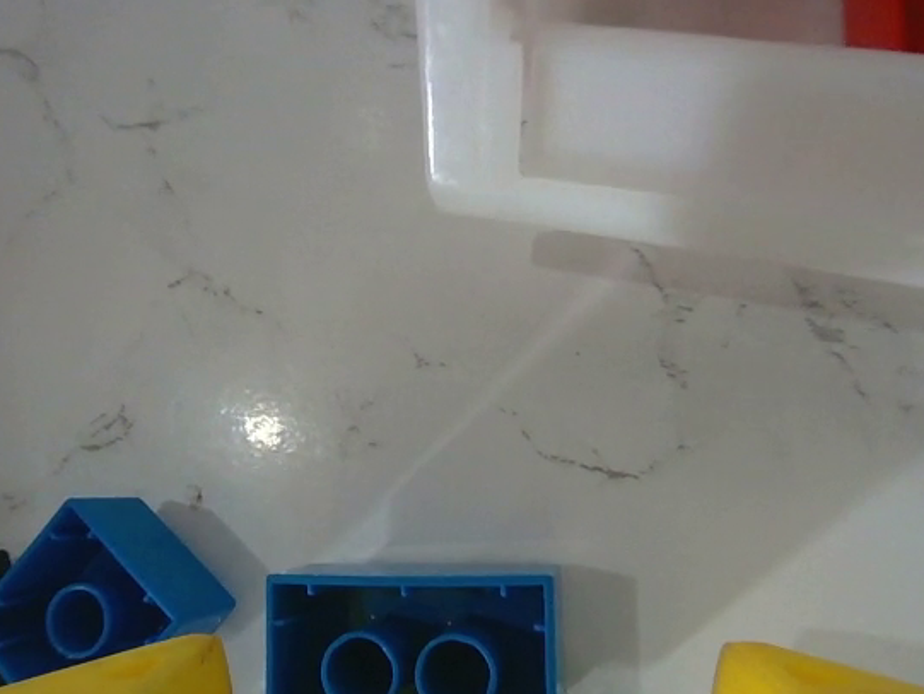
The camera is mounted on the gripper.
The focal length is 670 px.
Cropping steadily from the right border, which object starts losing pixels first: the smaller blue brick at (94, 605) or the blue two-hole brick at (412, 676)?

The blue two-hole brick

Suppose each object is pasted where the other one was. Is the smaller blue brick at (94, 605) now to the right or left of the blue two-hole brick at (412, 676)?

Right

